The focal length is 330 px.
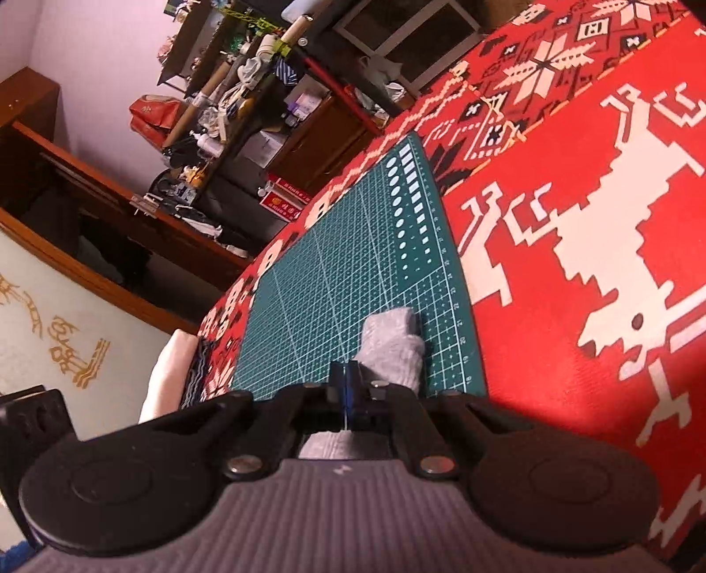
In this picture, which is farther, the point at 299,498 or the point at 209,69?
the point at 209,69

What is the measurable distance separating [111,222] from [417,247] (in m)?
2.822

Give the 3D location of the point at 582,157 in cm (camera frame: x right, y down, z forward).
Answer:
(12.4, -6.7, 12.4)

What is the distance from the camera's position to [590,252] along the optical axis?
0.106 metres

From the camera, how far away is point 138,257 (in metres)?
2.540

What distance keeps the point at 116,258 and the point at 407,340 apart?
3111mm

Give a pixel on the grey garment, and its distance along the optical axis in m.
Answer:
[392, 347], 0.150 m

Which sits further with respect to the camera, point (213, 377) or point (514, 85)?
point (213, 377)

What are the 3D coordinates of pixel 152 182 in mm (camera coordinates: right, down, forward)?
(-1325, -754, 1949)

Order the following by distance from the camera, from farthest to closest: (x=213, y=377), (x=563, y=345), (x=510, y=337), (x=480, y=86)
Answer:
(x=213, y=377)
(x=480, y=86)
(x=510, y=337)
(x=563, y=345)

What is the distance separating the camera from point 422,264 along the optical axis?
0.195 m

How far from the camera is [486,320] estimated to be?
0.456 ft

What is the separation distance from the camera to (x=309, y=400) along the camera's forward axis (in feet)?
0.307

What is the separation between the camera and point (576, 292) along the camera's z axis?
106 millimetres

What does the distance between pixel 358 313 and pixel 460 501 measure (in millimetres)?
181

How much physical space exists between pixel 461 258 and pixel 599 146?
0.102 meters

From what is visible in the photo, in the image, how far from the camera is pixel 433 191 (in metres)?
0.221

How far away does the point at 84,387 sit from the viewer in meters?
1.053
